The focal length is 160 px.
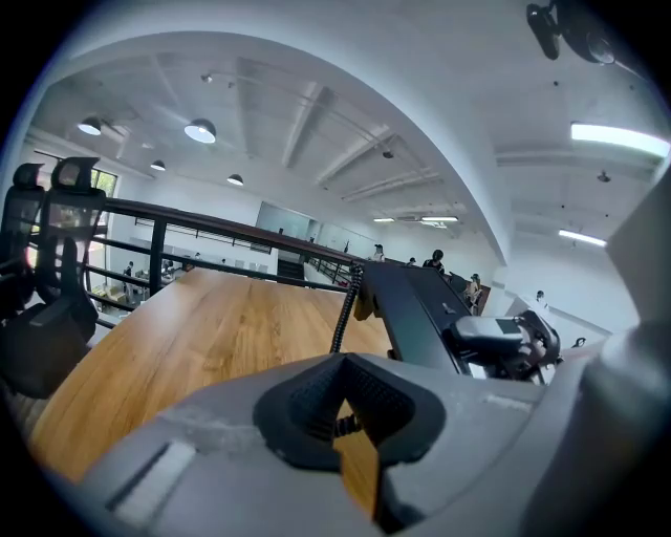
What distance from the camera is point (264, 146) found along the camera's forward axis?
154.35 inches

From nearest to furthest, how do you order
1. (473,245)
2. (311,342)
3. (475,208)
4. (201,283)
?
(311,342) < (201,283) < (475,208) < (473,245)

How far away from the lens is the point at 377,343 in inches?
18.53

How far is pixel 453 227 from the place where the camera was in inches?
178.15

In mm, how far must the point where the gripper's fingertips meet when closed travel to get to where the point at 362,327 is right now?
482

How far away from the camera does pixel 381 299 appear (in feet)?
0.530

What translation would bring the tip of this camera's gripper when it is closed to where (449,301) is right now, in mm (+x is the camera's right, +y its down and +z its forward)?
(131, -14, 59)

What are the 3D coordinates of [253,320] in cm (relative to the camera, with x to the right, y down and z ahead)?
(-22.7, 13.9, 39.1)

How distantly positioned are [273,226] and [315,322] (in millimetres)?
5788

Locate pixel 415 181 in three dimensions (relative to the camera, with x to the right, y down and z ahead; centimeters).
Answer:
(200.5, -223.2, 347.2)

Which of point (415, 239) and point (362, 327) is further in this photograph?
point (415, 239)

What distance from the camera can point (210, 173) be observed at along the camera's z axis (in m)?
4.114

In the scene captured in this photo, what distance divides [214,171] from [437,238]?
8.193 meters

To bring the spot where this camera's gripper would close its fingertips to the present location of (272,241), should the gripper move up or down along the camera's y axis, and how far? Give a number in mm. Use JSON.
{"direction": "up", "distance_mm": 202}

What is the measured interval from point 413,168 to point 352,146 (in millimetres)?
1569

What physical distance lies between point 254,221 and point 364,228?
163.11 inches

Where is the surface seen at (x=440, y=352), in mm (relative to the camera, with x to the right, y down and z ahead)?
(94, 75, 117)

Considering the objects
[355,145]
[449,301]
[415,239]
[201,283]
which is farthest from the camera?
[415,239]

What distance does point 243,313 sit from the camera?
1.331 feet

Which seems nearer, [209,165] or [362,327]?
[362,327]

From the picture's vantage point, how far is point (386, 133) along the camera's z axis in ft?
7.463

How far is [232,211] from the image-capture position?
16.127 feet

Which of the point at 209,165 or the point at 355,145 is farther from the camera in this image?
the point at 209,165

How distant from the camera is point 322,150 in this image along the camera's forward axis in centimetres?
380.3

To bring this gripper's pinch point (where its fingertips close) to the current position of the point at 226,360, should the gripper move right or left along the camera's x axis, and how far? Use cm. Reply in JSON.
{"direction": "left", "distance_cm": 21.1}

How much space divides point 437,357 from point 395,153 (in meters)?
3.719

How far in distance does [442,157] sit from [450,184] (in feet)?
1.480
